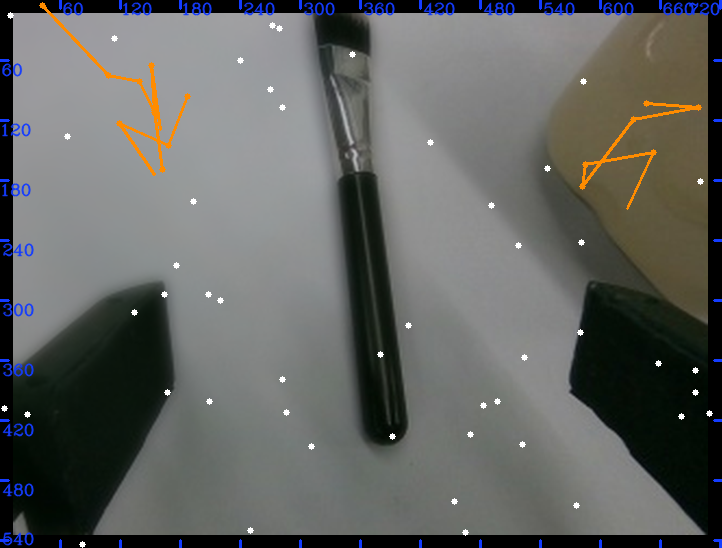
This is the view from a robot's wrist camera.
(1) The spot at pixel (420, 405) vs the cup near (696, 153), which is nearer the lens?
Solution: The cup near (696, 153).
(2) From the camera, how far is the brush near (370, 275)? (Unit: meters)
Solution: 0.130 meters.
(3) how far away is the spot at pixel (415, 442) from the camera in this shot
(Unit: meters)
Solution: 0.128 meters.
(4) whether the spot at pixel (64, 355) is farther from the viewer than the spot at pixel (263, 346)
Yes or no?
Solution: No.
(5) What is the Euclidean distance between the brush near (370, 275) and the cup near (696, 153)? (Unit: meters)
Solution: 0.078 meters.
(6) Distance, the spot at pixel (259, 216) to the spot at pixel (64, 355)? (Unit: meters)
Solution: 0.082 meters.
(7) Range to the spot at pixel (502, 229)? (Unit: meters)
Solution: 0.148 meters.
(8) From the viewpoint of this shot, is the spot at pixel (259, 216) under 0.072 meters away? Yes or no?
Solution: No.
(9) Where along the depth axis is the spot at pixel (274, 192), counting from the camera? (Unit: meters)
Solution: 0.143 meters.
